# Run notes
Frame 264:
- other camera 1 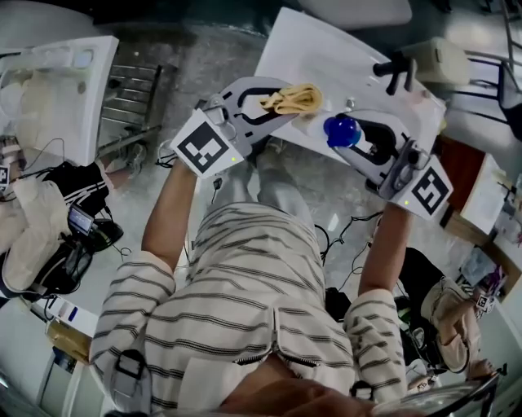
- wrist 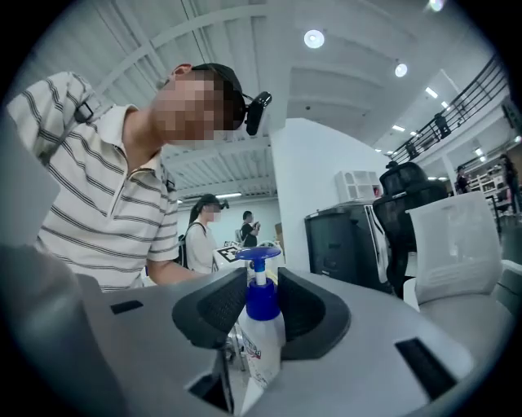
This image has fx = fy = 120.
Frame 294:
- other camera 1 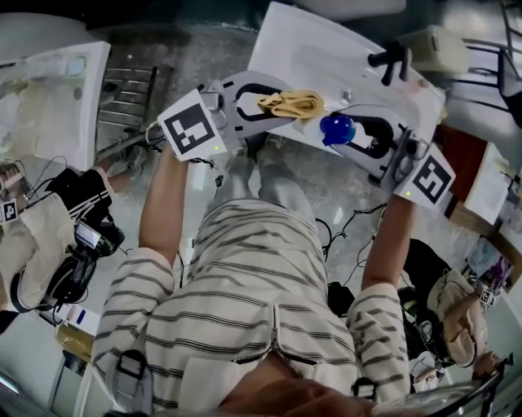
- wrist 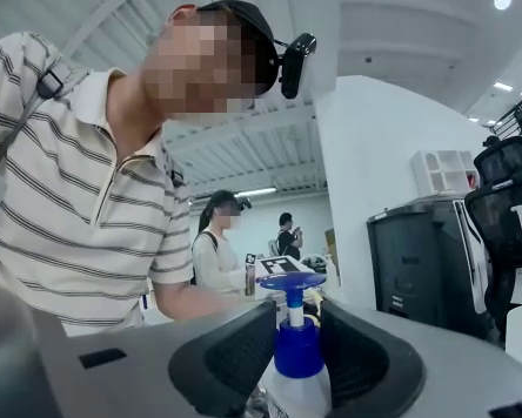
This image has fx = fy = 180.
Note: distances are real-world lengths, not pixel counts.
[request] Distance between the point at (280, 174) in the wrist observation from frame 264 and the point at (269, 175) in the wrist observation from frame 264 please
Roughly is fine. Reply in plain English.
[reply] Straight line: 7 ft.
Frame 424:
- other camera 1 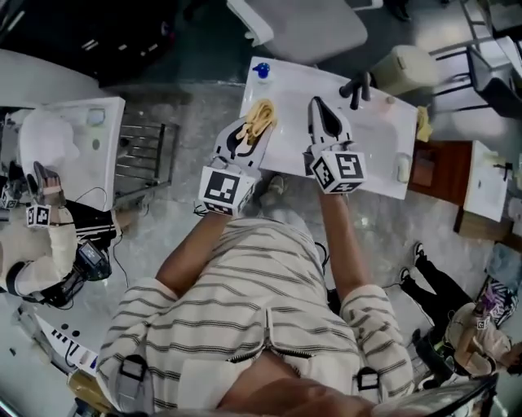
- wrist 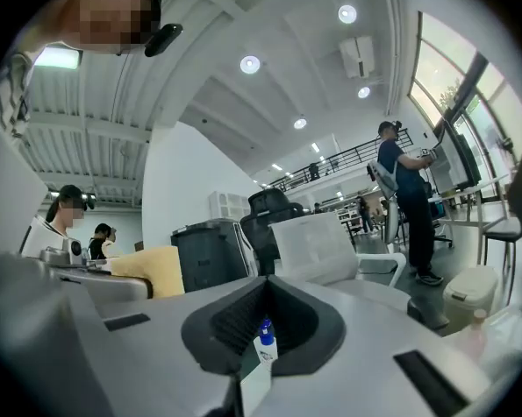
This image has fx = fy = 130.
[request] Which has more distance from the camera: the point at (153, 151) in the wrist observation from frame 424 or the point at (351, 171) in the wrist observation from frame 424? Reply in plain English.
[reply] The point at (351, 171) in the wrist observation from frame 424 is deeper.
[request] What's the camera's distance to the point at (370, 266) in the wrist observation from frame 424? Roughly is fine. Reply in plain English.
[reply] Roughly 2 ft from the viewpoint.
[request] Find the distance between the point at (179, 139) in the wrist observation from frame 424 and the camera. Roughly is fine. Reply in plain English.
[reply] Estimated at 8 ft.
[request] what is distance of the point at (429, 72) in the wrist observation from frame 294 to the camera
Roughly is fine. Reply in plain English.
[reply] It's about 10 ft away.
